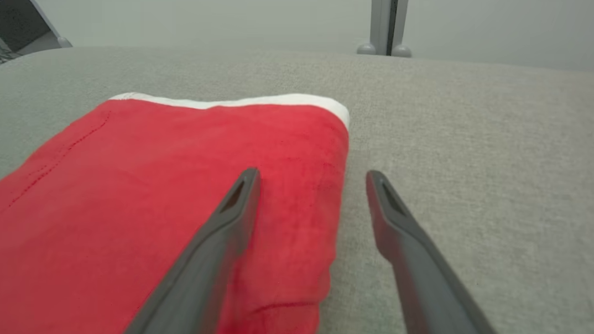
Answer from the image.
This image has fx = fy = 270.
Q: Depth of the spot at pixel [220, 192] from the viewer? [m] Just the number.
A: 0.112
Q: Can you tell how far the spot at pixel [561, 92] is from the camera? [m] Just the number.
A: 0.202
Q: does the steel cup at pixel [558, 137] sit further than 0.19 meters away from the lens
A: not in frame
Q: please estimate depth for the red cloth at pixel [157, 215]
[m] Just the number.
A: 0.110
